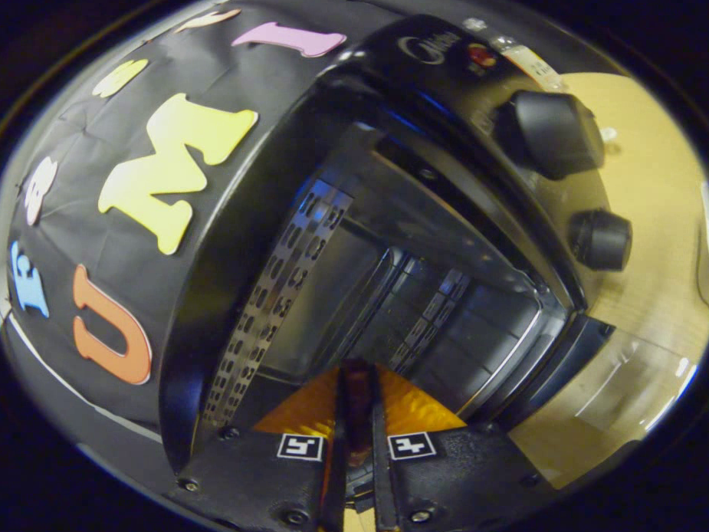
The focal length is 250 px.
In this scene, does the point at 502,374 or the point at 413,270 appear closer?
the point at 502,374

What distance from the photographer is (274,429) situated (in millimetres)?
71

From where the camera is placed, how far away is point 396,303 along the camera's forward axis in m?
0.238

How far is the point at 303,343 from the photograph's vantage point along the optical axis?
0.969ft

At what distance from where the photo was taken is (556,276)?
0.079 m

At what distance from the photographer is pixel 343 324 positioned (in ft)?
0.933

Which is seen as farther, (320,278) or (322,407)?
(320,278)

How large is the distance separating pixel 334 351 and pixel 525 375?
0.220 metres

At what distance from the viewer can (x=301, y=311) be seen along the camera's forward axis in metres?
0.288

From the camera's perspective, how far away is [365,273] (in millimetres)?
291

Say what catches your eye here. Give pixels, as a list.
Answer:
- table [651,190]

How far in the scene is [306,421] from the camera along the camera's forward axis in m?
0.080

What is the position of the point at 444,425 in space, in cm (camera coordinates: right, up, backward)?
(3.5, -7.1, -7.2)

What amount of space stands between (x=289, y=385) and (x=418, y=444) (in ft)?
0.888

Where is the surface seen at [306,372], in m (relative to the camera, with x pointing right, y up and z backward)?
(-0.064, -0.159, -0.292)

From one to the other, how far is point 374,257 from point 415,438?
0.788ft

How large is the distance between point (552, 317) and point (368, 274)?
0.690 ft

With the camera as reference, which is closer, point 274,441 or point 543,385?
point 274,441
